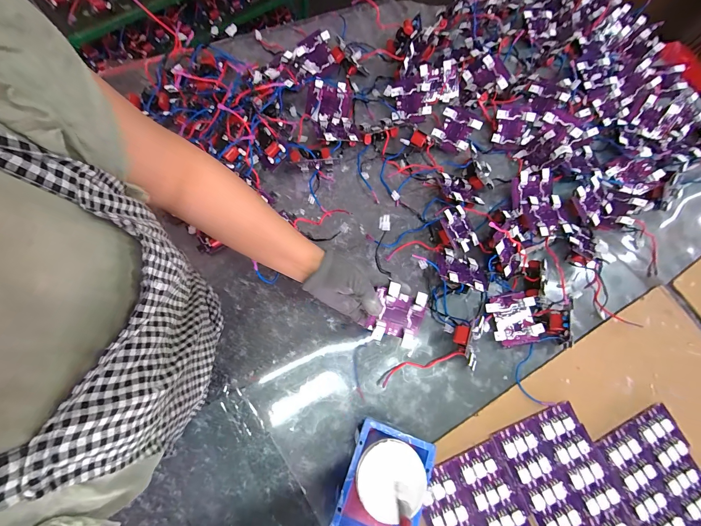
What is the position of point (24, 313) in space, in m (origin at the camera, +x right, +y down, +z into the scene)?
(-0.185, 0.028, 0.172)

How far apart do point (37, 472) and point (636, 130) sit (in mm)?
1102

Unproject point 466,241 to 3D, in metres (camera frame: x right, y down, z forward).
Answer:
(0.225, -0.042, 0.589)

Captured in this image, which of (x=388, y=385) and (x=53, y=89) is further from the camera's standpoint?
(x=388, y=385)

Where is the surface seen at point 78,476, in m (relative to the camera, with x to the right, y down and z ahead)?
(-0.173, 0.135, 0.193)

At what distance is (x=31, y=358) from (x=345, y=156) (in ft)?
2.002

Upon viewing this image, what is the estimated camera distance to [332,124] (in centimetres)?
66.8

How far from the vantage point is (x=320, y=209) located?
63.1cm

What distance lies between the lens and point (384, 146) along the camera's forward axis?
68.7 centimetres

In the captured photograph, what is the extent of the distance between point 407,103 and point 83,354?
0.716 m

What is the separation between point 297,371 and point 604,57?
101.3cm

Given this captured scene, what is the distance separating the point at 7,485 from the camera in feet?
0.510

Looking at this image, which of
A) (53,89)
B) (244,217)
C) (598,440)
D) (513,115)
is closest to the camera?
(53,89)

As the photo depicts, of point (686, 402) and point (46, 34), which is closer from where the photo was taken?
point (46, 34)

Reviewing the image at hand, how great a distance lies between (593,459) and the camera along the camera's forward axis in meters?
0.516

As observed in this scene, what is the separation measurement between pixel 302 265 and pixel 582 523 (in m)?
0.609

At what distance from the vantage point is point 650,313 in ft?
1.990

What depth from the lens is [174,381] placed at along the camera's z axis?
263 millimetres

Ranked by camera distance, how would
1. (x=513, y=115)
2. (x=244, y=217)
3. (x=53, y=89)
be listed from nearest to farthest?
(x=53, y=89) → (x=244, y=217) → (x=513, y=115)

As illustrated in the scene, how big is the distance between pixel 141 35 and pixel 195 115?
0.645 m

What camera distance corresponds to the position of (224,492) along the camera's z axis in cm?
48.2

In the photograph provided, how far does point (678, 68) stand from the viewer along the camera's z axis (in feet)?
2.495

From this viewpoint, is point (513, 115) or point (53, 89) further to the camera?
point (513, 115)
